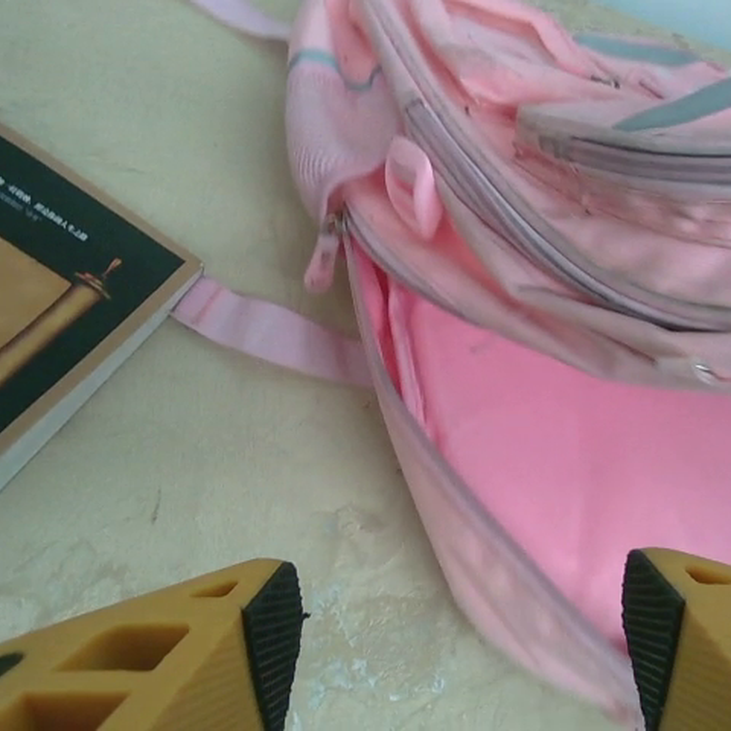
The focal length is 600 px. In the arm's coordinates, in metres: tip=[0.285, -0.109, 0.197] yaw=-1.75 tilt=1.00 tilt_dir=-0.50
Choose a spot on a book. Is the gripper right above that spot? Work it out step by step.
Book: pixel (76, 280)
Where the gripper would land: (268, 633)
Gap right in the picture ≈ -0.100 m
Gap up in the picture ≈ 0.131 m
Picture right, in the arm's axes = (cos(yaw), sin(yaw)) = (cos(-1.75), sin(-1.75)) = (-0.178, -0.984)
Picture up, in the arm's axes = (-sin(yaw), cos(yaw)) = (0.984, -0.178)
Move = gap right × picture right + gap up × picture up = -0.100 × (-0.178, -0.984) + 0.131 × (0.984, -0.178) = (0.147, 0.075) m
Target = tip + move = (0.285, -0.109) + (0.147, 0.075) = (0.432, -0.034) m
Length of the move = √(0.147² + 0.075²) = 0.165 m
Lined up (within 0.02 m)? 0.165 ≥ 0.02, so no
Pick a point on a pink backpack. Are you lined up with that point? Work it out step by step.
Pink backpack: pixel (648, 267)
Where the gripper would land: (268, 633)
Gap right in the picture ≈ 0.091 m
Gap up in the picture ≈ 0.114 m
Picture right, in the arm's axes = (cos(yaw), sin(yaw)) = (cos(-1.75), sin(-1.75)) = (-0.178, -0.984)
Picture up, in the arm's axes = (-sin(yaw), cos(yaw)) = (0.984, -0.178)
Move = gap right × picture right + gap up × picture up = 0.091 × (-0.178, -0.984) + 0.114 × (0.984, -0.178) = (0.096, -0.110) m
Target = tip + move = (0.285, -0.109) + (0.096, -0.110) = (0.381, -0.219) m
Length of the move = √(0.096² + (-0.110)²) = 0.146 m
Lined up (within 0.02 m)? 0.146 ≥ 0.02, so no
